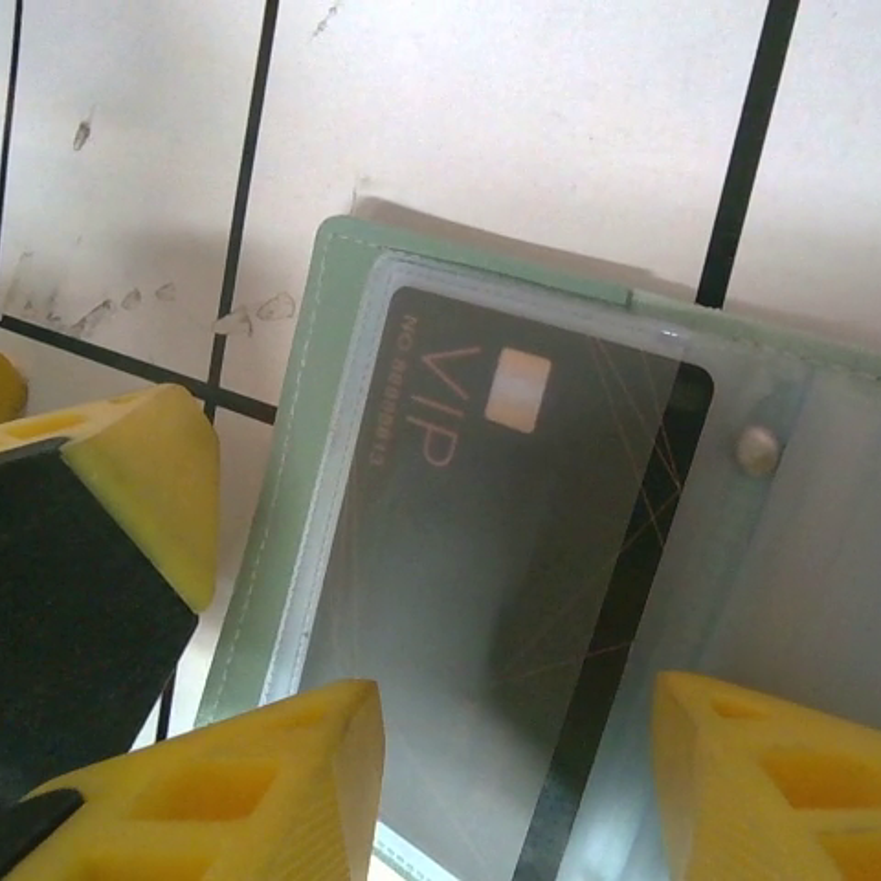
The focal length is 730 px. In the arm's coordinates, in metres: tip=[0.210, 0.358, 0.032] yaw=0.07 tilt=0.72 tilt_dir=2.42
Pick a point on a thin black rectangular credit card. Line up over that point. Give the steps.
Thin black rectangular credit card: at (525, 448)
Going straight down, the gripper lands at: (561, 689)
Error right in the image ≈ -0.004 m
Error up in the image ≈ 0.035 m
Image right, in the arm's axes = (cos(yaw), sin(yaw)) = (cos(0.07), sin(0.07)) = (0.998, 0.070)
Image up, in the arm's axes = (-sin(yaw), cos(yaw)) = (-0.070, 0.998)
Move = error right · image right + error up · image up = -0.004 · (0.998, 0.070) + 0.035 · (-0.070, 0.998) = (-0.006, 0.035) m
Goal = tip + move = (0.210, 0.358) + (-0.006, 0.035) = (0.204, 0.393) m
Length of the move = √((-0.006)² + 0.035²) = 0.036 m
Lined up to begin with (within 0.02 m)? 0.036 ≥ 0.02, so no
